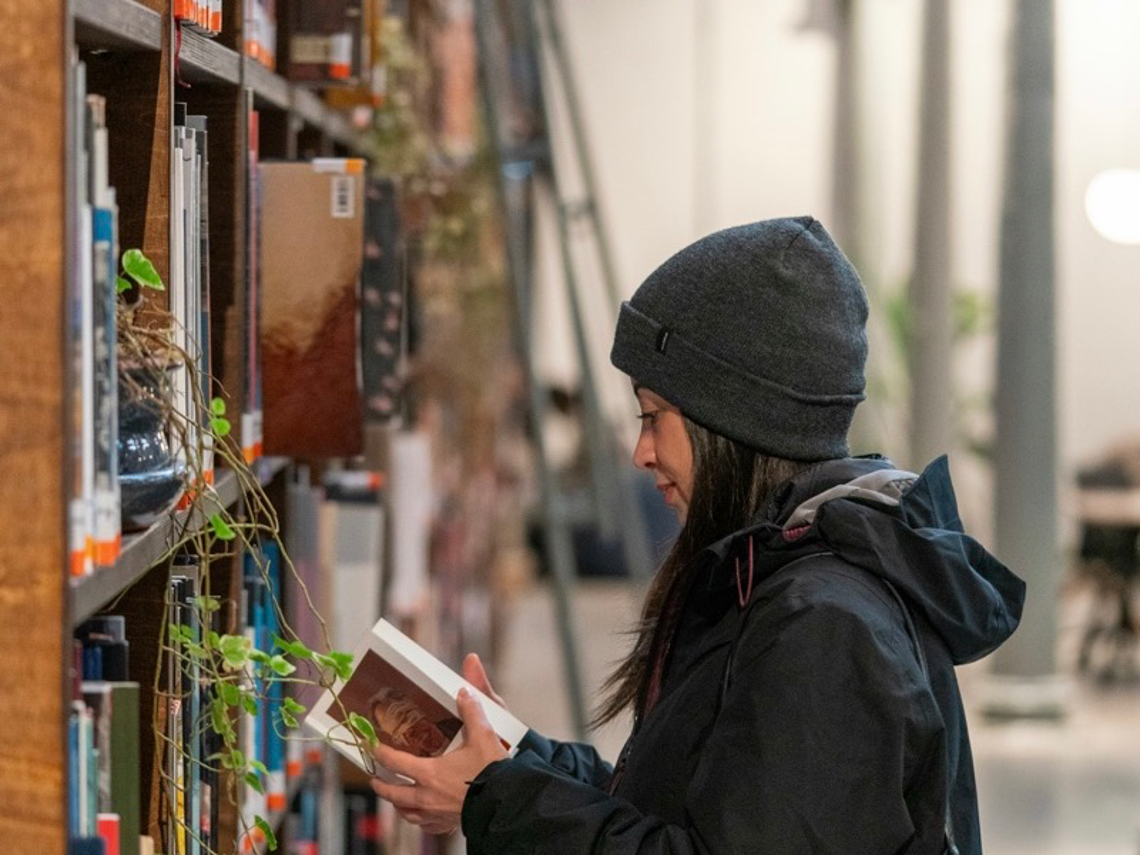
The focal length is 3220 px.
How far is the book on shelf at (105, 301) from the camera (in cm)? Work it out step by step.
Opposite edges: (102, 97), (108, 563)
Actual span ≈ 37.6 cm
Span in the image = √((108 - 102)² + (563 - 97)²) = 466 px
Distance = focal length × actual span / span in the image = 3220 × 37.6 / 466 = 259.8 cm
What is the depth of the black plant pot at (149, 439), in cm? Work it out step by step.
Opposite edges: (140, 365), (140, 531)
Actual span ≈ 14.3 cm
Span in the image = 531 - 365 = 166 px
Distance = focal length × actual span / span in the image = 3220 × 14.3 / 166 = 277.4 cm
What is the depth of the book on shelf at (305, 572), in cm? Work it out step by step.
Opposite edges: (302, 465), (308, 707)
Actual span ≈ 29.6 cm
Span in the image = √((308 - 302)² + (707 - 465)²) = 242 px
Distance = focal length × actual span / span in the image = 3220 × 29.6 / 242 = 393.9 cm
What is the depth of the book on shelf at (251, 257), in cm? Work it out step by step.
Opposite edges: (253, 108), (251, 464)
Actual span ≈ 37.2 cm
Span in the image = √((253 - 251)² + (464 - 108)²) = 356 px
Distance = focal length × actual span / span in the image = 3220 × 37.2 / 356 = 336.5 cm
